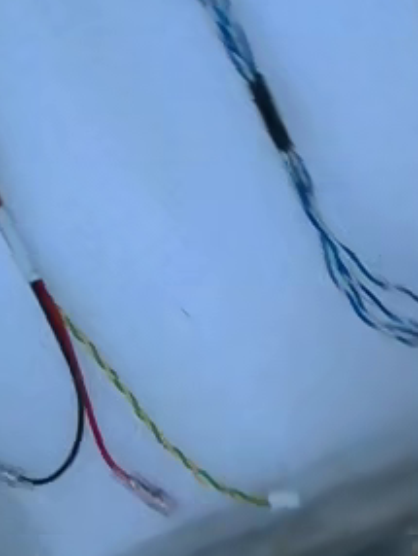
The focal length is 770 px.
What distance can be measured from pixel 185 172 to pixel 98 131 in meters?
0.027

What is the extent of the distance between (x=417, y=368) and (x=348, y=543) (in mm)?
52

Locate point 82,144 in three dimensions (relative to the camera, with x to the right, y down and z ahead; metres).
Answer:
(-0.035, -0.037, 0.213)

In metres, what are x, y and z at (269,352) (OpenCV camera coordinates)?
(0.017, 0.021, 0.218)

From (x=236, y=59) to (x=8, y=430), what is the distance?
137 millimetres

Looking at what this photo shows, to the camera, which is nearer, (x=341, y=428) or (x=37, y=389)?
(x=341, y=428)

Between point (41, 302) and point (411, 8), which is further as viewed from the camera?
point (41, 302)

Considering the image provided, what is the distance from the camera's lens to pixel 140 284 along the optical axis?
0.221 metres

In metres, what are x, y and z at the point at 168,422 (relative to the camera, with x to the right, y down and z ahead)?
(-0.012, 0.044, 0.233)

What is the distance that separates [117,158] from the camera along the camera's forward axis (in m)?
0.212

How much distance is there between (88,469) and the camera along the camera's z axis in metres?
0.245

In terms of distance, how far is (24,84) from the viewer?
0.697 ft

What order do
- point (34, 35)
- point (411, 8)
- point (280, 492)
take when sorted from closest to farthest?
point (411, 8) < point (34, 35) < point (280, 492)

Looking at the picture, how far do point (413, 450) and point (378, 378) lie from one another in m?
0.023

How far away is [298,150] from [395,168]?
25 mm

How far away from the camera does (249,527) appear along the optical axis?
234mm

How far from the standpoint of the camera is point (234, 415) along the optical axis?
0.743 feet

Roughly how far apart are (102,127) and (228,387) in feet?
0.269

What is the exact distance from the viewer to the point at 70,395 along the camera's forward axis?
239 millimetres

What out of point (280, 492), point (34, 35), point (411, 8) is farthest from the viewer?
point (280, 492)

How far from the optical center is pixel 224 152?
204mm

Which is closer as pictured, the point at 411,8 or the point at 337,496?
the point at 411,8

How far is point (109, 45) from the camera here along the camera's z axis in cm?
20.3
